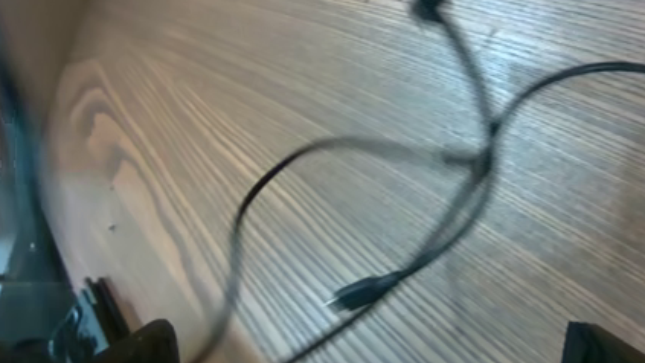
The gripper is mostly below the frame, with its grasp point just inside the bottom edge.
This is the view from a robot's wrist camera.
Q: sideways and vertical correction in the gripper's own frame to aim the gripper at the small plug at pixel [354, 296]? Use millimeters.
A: 15 mm left and 123 mm down.
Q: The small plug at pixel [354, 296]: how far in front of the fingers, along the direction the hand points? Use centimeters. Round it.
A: Roughly 16 cm.
